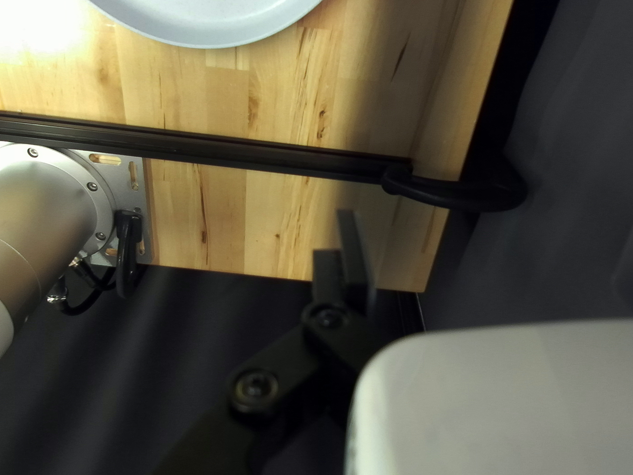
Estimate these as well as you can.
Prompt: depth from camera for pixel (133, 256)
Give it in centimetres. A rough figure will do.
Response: Estimated at 46 centimetres.

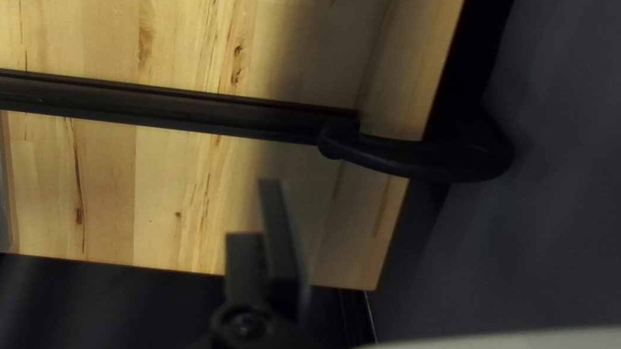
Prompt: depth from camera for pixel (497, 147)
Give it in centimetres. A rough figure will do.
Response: Estimated at 42 centimetres.

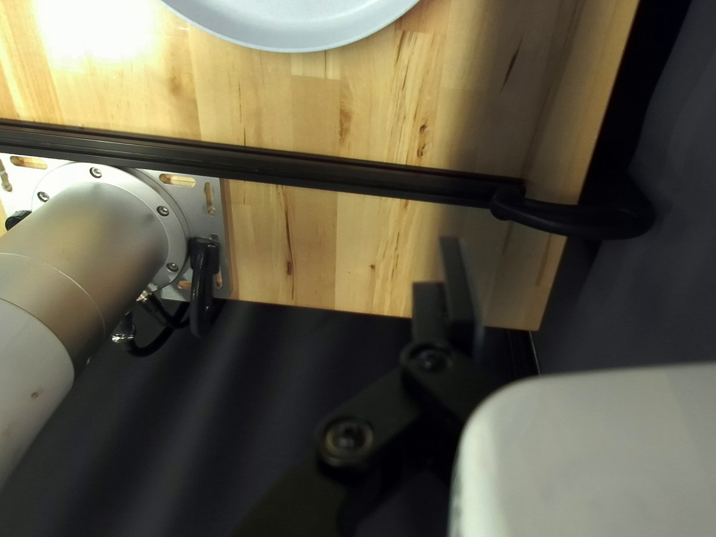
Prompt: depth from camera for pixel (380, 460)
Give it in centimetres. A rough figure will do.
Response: Estimated at 9 centimetres.

